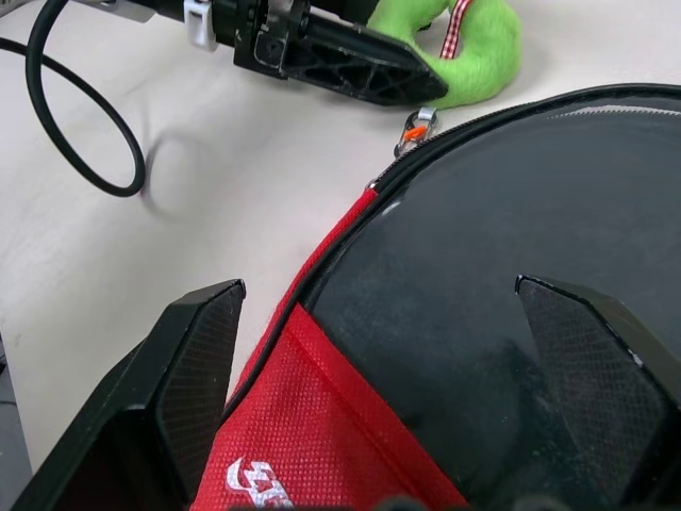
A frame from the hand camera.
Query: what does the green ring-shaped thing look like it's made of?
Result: It looks like soft, fuzzy plush fabric.
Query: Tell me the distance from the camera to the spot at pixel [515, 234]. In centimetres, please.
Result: 14.7
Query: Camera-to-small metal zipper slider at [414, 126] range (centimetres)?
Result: 20.1
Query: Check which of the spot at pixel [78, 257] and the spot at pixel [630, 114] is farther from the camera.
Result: spot at pixel [78, 257]
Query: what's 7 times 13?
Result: 91
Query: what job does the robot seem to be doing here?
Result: probably working the zipper on a bag
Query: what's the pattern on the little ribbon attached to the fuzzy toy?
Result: It's a red and white check.
